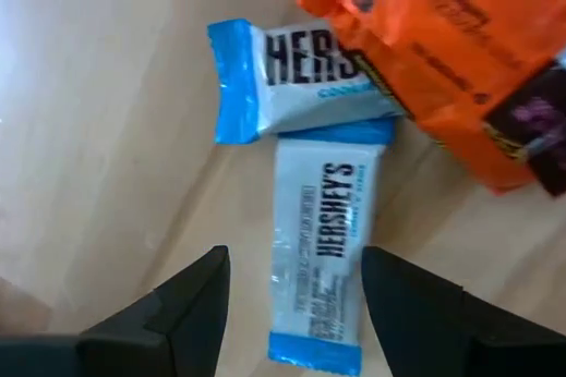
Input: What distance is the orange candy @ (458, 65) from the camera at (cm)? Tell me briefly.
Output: From the viewpoint of this photo, the orange candy @ (458, 65) is 6.8 centimeters away.
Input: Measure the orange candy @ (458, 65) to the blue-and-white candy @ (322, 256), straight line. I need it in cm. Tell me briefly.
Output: Measured point to point, the orange candy @ (458, 65) and the blue-and-white candy @ (322, 256) are 6.7 centimeters apart.
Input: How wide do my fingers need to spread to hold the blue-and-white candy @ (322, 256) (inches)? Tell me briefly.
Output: From the image, the width of the blue-and-white candy @ (322, 256) is estimated at 1.1 inches.
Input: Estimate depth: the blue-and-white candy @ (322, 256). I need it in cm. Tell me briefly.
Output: From the viewpoint of this photo, the blue-and-white candy @ (322, 256) is 11.4 centimeters away.
